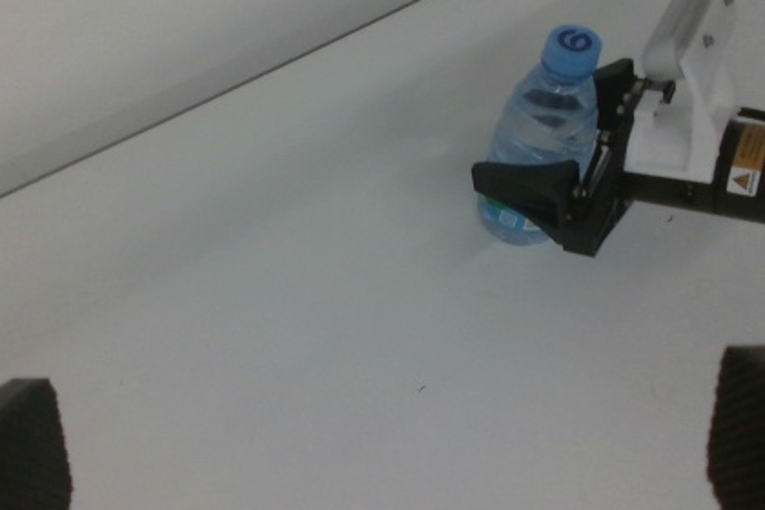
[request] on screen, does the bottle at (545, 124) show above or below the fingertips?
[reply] In the image, the bottle at (545, 124) is above the fingertips.
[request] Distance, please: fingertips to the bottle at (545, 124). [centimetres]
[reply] I'd put it at 40.4 centimeters.
